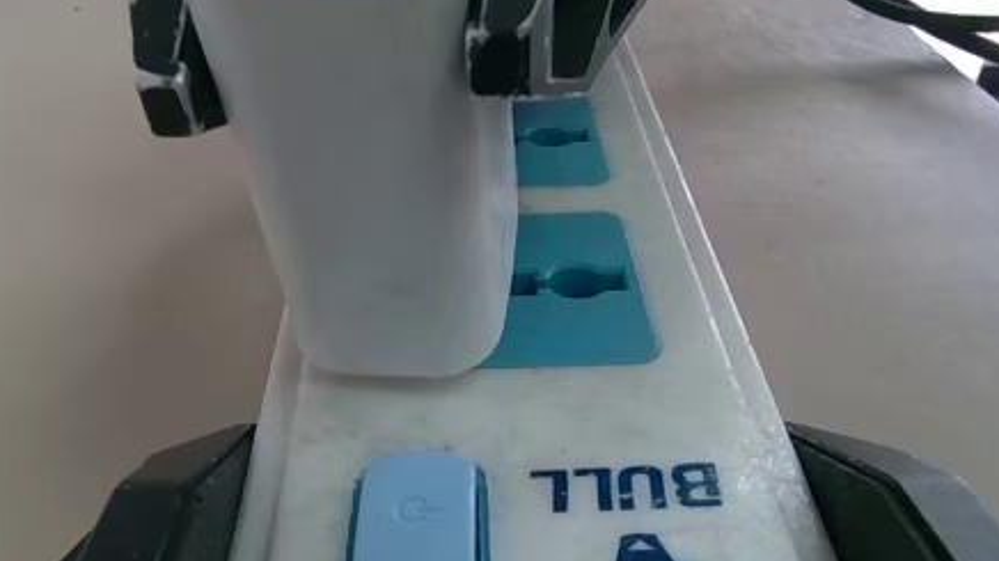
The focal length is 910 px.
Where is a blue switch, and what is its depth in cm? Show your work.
Position in the image: (415, 543)
Edge pixels: (349, 541), (486, 541)
Span in pixels = 486 − 349 = 137 px
True span ≈ 1.2 cm
Depth = focal length × true span / span in pixels = 910 × 1.2 / 137 = 8.0 cm
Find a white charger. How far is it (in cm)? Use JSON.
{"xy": [367, 133], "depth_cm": 7.4}
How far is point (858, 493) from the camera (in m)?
0.082
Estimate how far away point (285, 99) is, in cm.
7.2
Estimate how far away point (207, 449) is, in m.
0.092
